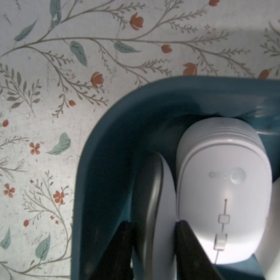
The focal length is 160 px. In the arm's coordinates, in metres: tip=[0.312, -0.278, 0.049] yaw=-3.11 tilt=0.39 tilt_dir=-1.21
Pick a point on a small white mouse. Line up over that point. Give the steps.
Small white mouse: at (223, 189)
Spot straight below the gripper: (151, 228)
Gap right in the picture ~ 0.043 m
Gap up in the picture ~ 0.023 m
Picture right, in the arm's axes = (cos(yaw), sin(yaw)) = (cos(-3.11), sin(-3.11)) = (-1.000, -0.032)
Picture up, in the arm's axes = (-sin(yaw), cos(yaw)) = (0.032, -1.000)
Move = gap right * picture right + gap up * picture up = 0.043 * (-1.000, -0.032) + 0.023 * (0.032, -1.000) = (-0.042, -0.024) m
New position = tip + move = (0.312, -0.278) + (-0.042, -0.024) = (0.270, -0.302) m
Length of the move = sqrt((-0.042)**2 + (-0.024)**2) = 0.048 m
Lined up before the move (within 0.02 m)? 0.048 >= 0.02, so no
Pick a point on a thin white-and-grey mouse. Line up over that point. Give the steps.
Thin white-and-grey mouse: at (155, 193)
Spot straight below the gripper: (151, 228)
Gap right in the picture ~ 0.004 m
Gap up in the picture ~ 0.026 m
Picture right, in the arm's axes = (cos(yaw), sin(yaw)) = (cos(-3.11), sin(-3.11)) = (-1.000, -0.032)
Picture up, in the arm's axes = (-sin(yaw), cos(yaw)) = (0.032, -1.000)
Move = gap right * picture right + gap up * picture up = 0.004 * (-1.000, -0.032) + 0.026 * (0.032, -1.000) = (-0.003, -0.026) m
New position = tip + move = (0.312, -0.278) + (-0.003, -0.026) = (0.309, -0.304) m
Length of the move = sqrt((-0.003)**2 + (-0.026)**2) = 0.026 m
Lined up before the move (within 0.02 m)? 0.026 >= 0.02, so no
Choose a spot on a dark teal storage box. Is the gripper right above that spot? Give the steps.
Dark teal storage box: at (97, 150)
Spot straight below the gripper: (151, 228)
Gap right in the picture ~ -0.020 m
Gap up in the picture ~ 0.049 m
Picture right, in the arm's axes = (cos(yaw), sin(yaw)) = (cos(-3.11), sin(-3.11)) = (-1.000, -0.032)
Picture up, in the arm's axes = (-sin(yaw), cos(yaw)) = (0.032, -1.000)
Move = gap right * picture right + gap up * picture up = -0.020 * (-1.000, -0.032) + 0.049 * (0.032, -1.000) = (0.022, -0.048) m
New position = tip + move = (0.312, -0.278) + (0.022, -0.048) = (0.334, -0.326) m
Length of the move = sqrt(0.022**2 + (-0.048)**2) = 0.053 m
Lined up (within 0.02 m)? 0.053 >= 0.02, so no
